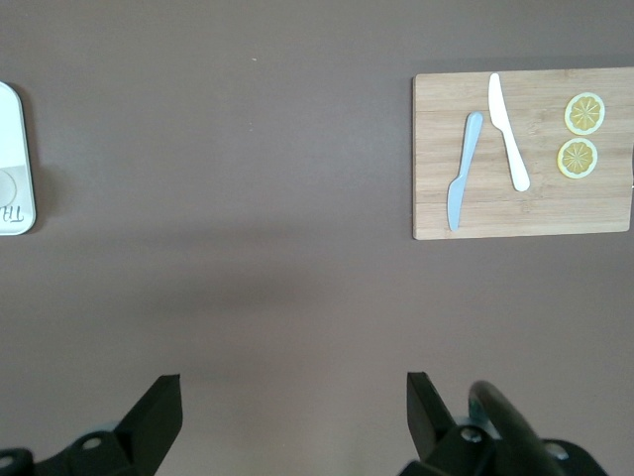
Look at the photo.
(1) Tell me how far into the scene the spot at <362, 218> sits, measured from the camera. Give it in centimeters. Number only.
Solution: 58.3
(2) Depth reading at the spot at <159, 176>, in centimeters? Number only.
Solution: 57.0
(3) In this picture, how far from the camera is the spot at <190, 223>, in centimeters? Number only.
Solution: 58.1
(4) Taking 40 centimetres as the threshold, is the spot at <565, 36> beyond it from the camera? True or false?
Solution: True
(5) How long would a straight line from the spot at <178, 179> to the spot at <362, 218> be, in centimeters? Number only.
Solution: 28.1
(6) Quick sanity check: the spot at <559, 110> more than 30 centimetres out from the camera? True or false?
Solution: True
(7) What's the range from the camera to the spot at <178, 179>, in centimeters? Number only.
Solution: 57.1
